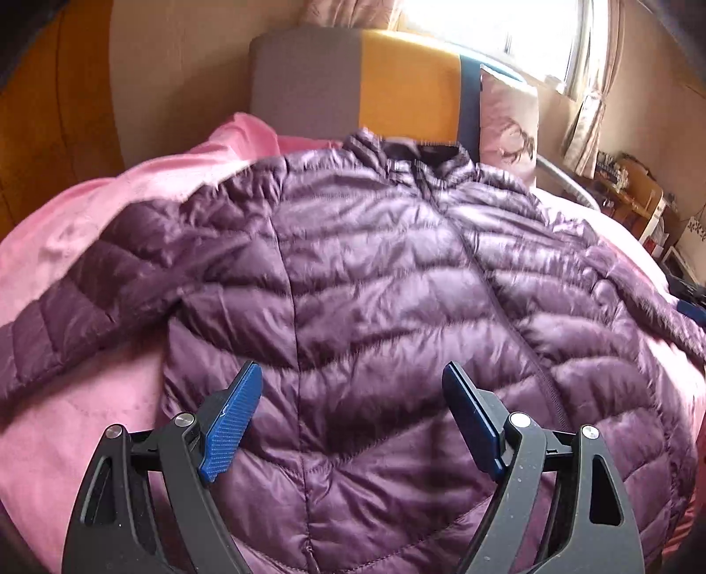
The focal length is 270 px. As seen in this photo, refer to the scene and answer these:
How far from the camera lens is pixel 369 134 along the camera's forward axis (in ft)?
1.052

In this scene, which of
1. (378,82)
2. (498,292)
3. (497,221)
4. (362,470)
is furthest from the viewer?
(378,82)

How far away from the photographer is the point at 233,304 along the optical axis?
14.7cm

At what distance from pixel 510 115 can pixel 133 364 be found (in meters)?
1.191

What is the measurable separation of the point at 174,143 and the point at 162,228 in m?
1.195

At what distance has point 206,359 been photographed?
0.126m

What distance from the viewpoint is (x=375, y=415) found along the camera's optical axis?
115 mm

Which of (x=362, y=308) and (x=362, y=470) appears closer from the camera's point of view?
(x=362, y=470)

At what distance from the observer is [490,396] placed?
8.6 cm

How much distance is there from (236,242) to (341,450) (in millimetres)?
153

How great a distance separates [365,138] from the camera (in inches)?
12.30

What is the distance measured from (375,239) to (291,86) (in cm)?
85.5

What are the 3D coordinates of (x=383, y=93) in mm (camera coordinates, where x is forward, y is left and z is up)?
(741, -111, 710)

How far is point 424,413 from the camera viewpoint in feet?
0.382

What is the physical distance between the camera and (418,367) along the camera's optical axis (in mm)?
133

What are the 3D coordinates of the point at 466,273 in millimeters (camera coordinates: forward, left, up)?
(187, -84, 18)

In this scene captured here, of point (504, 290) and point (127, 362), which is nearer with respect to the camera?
point (127, 362)

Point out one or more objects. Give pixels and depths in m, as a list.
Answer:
- patterned pillow (508, 118): 0.721 m
- purple quilted jacket (374, 273): 0.174 m
